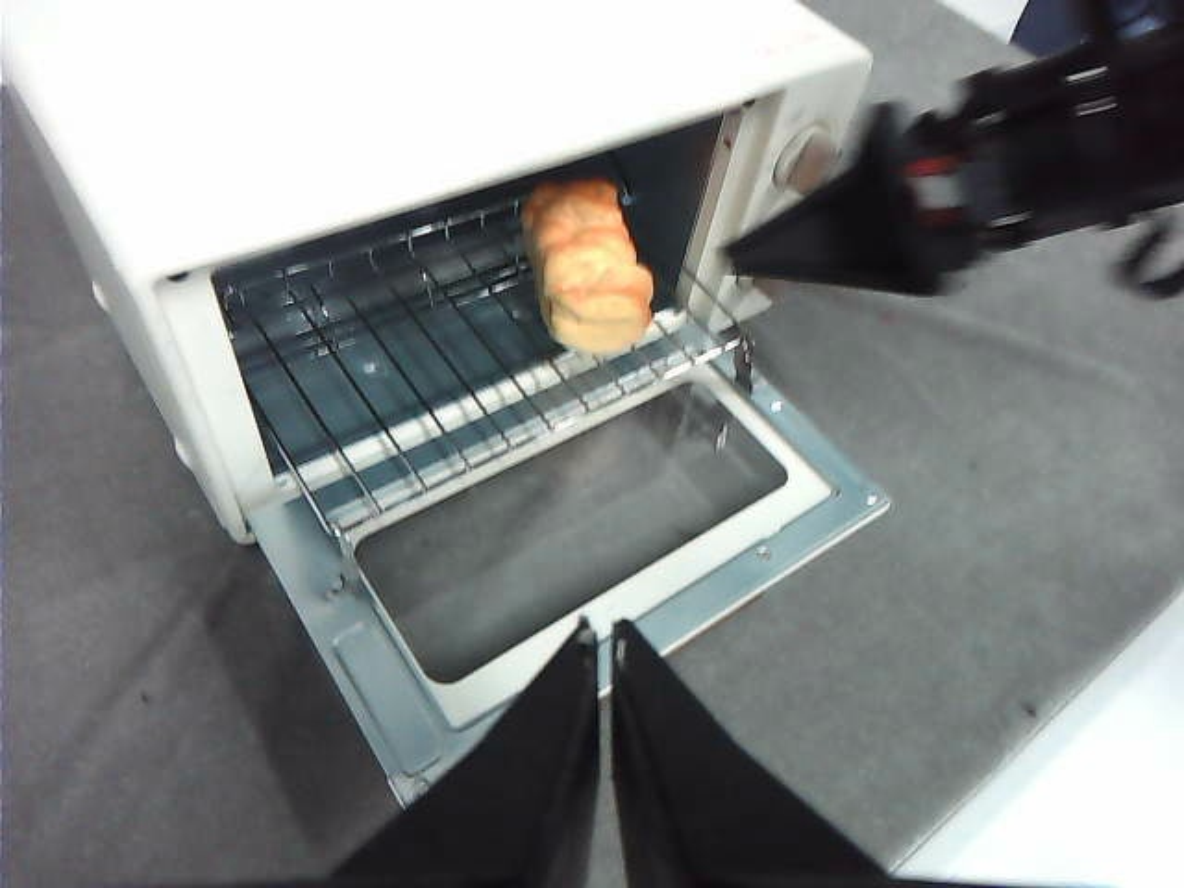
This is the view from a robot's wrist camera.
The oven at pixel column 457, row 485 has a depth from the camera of 43.4 cm.
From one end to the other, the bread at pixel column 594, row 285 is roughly 9.3 cm.
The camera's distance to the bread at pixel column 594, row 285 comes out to 41.7 cm.
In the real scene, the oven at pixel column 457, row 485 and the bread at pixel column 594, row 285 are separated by 12.4 cm, point to point.
